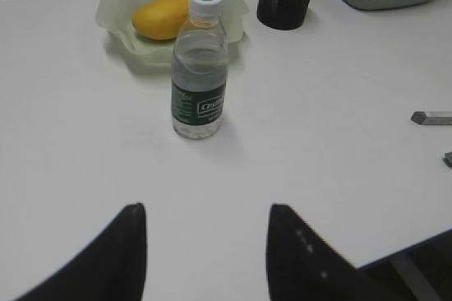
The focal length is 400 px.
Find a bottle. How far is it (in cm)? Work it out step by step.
Position in the image: (200, 62)
Edge pixels: (172, 62), (228, 62)
Size in pixels = 228 - 172 = 56 px
True size: about 5.4 cm
Distance from the camera = focal length * true size / size in pixels = 400 * 5.4 / 56 = 38.6 cm
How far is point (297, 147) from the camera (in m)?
0.456
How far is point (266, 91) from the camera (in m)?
0.519
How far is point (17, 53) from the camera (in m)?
0.543
